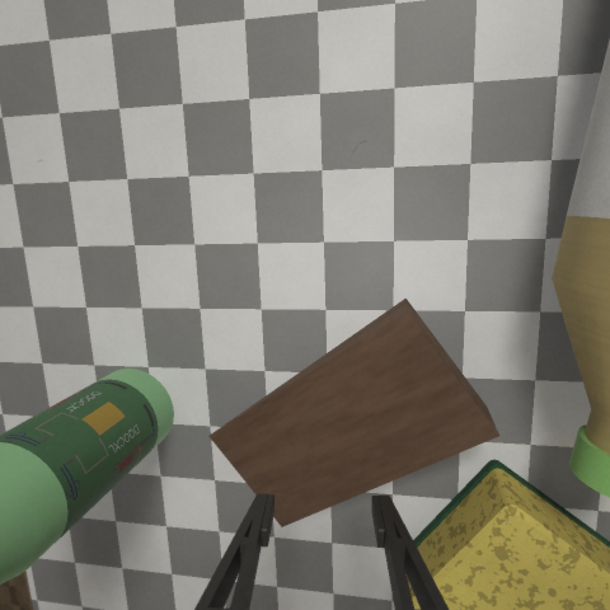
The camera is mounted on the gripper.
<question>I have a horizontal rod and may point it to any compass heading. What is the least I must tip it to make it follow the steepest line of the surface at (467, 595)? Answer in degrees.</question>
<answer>0°.</answer>
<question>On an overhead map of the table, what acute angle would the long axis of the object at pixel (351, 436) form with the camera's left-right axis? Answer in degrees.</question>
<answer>38°.</answer>
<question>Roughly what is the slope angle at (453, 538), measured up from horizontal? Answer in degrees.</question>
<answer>90°.</answer>
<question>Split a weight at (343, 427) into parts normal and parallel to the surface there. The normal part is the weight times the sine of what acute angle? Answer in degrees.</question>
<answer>77°.</answer>
